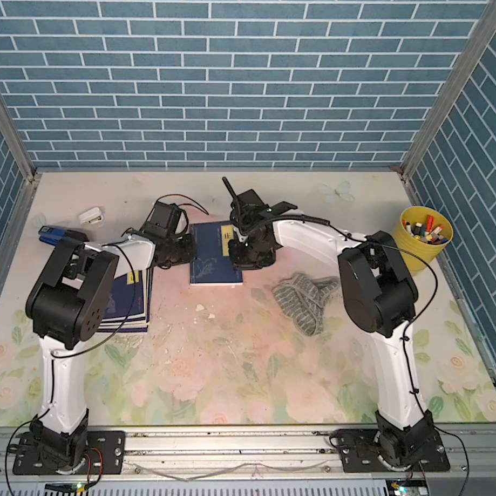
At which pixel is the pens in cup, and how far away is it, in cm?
(426, 232), 96.0 cm
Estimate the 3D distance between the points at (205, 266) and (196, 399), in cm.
30.9
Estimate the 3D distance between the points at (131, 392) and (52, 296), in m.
0.38
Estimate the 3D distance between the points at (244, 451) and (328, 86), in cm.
86.9
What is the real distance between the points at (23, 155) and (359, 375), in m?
1.08
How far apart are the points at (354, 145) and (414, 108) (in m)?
0.19
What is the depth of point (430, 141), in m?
1.16
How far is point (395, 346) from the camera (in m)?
0.60
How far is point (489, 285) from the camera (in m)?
0.93
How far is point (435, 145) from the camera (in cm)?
114.8
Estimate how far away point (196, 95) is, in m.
1.07
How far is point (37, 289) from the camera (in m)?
0.55
